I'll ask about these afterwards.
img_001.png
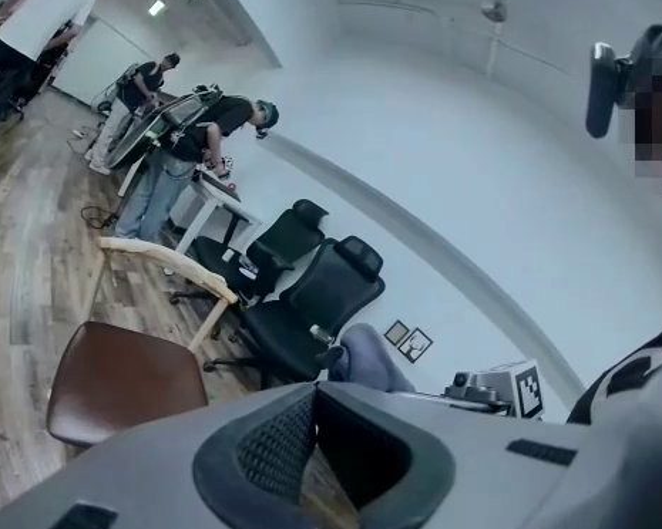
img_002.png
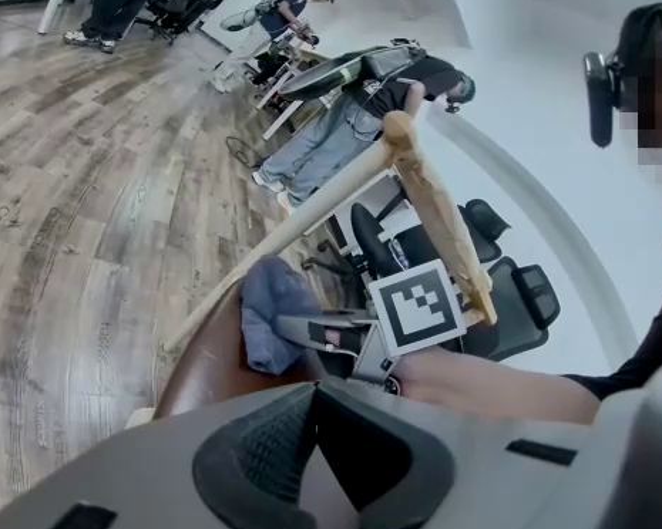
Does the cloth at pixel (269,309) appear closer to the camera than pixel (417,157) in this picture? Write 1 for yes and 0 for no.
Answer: 0
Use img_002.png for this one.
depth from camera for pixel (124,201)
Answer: around 544 millimeters
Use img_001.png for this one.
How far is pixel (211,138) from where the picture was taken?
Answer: around 1151 millimeters
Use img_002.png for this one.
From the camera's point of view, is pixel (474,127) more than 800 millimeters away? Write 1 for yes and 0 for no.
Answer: 1
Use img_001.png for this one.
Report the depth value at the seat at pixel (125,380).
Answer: around 349 millimeters
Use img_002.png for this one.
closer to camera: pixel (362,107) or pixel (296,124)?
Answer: pixel (362,107)
